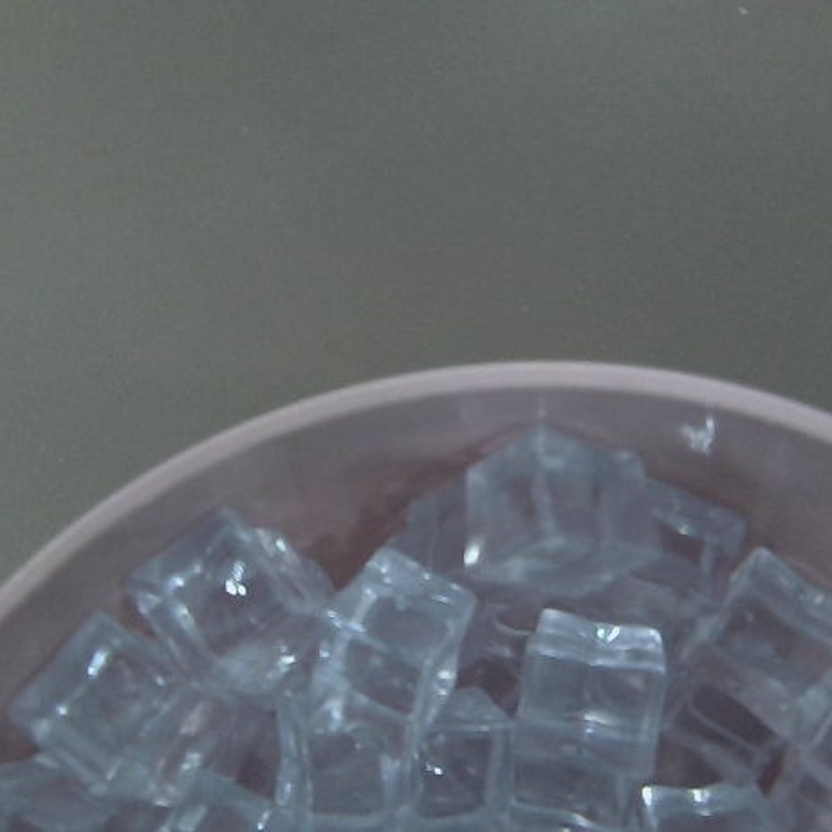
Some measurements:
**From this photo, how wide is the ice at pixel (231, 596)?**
around 26 millimeters

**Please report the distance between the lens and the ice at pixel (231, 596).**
around 138 millimeters

